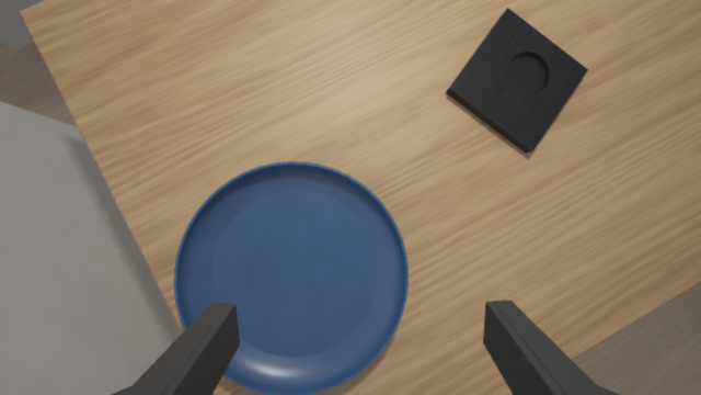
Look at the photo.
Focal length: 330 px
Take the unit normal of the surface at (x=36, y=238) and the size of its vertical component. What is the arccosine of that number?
90°.
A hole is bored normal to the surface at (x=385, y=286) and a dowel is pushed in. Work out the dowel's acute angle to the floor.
63°.
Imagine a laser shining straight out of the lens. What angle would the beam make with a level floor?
85°.
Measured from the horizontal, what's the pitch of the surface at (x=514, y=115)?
0°.
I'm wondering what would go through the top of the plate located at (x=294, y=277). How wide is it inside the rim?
19.1 centimeters.
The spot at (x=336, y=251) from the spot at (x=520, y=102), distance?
22.4 centimeters.
